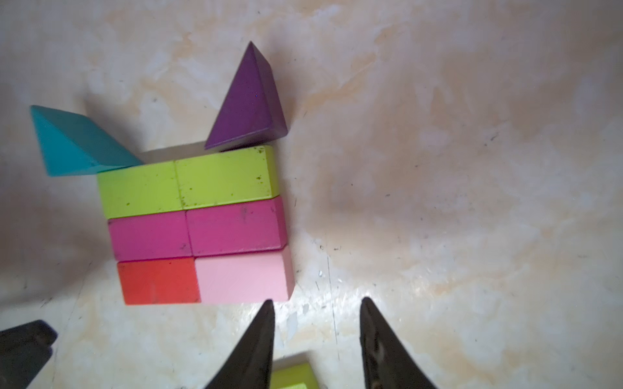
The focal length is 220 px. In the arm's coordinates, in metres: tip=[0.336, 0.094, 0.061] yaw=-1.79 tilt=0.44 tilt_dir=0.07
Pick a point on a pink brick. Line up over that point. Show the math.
Pink brick: at (240, 278)
Where the gripper would land: (324, 269)
Gap right in the image ~ -0.052 m
Gap up in the image ~ -0.003 m
Image right, in the arm's axes = (cos(yaw), sin(yaw)) = (cos(-1.79), sin(-1.79)) = (-0.217, -0.976)
Image up, in the arm's axes = (-sin(yaw), cos(yaw)) = (0.976, -0.217)
Move = gap right * image right + gap up * image up = -0.052 * (-0.217, -0.976) + (-0.003) * (0.976, -0.217) = (0.008, 0.051) m
Goal = tip + move = (0.336, 0.094) + (0.008, 0.051) = (0.344, 0.145) m
Length of the move = sqrt(0.008**2 + 0.051**2) = 0.052 m
Already lined up (within 0.02 m)? 0.052 >= 0.02, so no
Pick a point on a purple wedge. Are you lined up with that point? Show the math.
Purple wedge: at (249, 101)
Where the gripper would land: (324, 269)
Gap right in the image ~ -0.036 m
Gap up in the image ~ 0.093 m
Image right, in the arm's axes = (cos(yaw), sin(yaw)) = (cos(-1.79), sin(-1.79)) = (-0.217, -0.976)
Image up, in the arm's axes = (-sin(yaw), cos(yaw)) = (0.976, -0.217)
Move = gap right * image right + gap up * image up = -0.036 * (-0.217, -0.976) + 0.093 * (0.976, -0.217) = (0.099, 0.015) m
Goal = tip + move = (0.336, 0.094) + (0.099, 0.015) = (0.435, 0.109) m
Length of the move = sqrt(0.099**2 + 0.015**2) = 0.100 m
Lined up (within 0.02 m)? 0.100 >= 0.02, so no
